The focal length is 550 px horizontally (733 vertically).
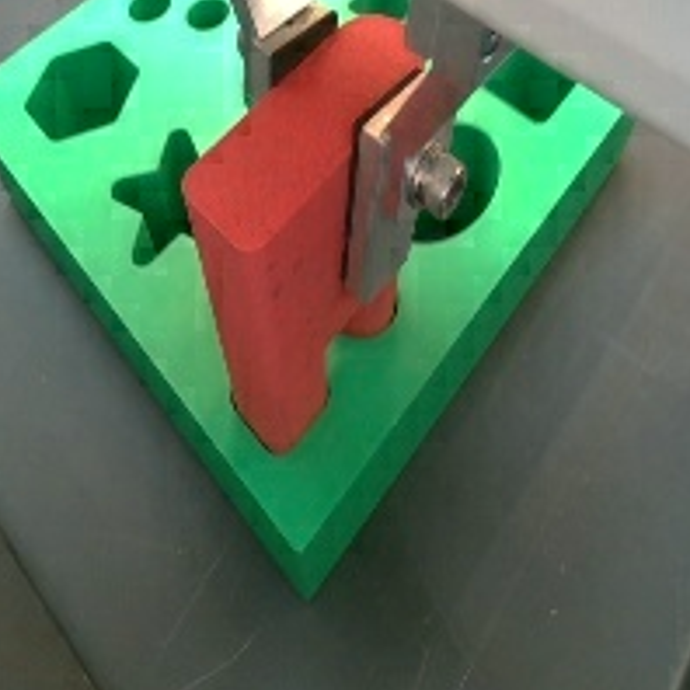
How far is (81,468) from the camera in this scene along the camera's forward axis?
219mm

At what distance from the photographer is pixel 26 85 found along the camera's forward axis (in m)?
0.24

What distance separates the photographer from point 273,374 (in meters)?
0.14

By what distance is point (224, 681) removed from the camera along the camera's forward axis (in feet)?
0.62

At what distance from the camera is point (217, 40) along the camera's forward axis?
0.840 ft

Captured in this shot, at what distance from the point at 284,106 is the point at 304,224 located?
0.96 inches

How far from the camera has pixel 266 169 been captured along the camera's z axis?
0.12 metres

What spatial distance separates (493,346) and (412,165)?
5.60 inches

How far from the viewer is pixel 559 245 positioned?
0.27 meters

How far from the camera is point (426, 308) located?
0.20 metres

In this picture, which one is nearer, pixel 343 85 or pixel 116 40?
pixel 343 85

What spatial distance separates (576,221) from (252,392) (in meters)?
0.20

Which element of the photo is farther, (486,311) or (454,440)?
(454,440)

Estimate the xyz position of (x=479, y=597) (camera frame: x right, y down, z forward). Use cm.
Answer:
(4.8, 6.9, 20.4)

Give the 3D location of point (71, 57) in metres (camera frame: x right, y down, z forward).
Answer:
(-0.134, -0.106, 0.253)

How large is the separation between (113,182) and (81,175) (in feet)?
0.05

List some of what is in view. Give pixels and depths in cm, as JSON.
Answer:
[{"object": "hexagon", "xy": [81, 99], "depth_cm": 26.5}, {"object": "green block", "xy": [123, 203], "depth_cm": 22.5}]

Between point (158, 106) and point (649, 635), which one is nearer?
point (649, 635)
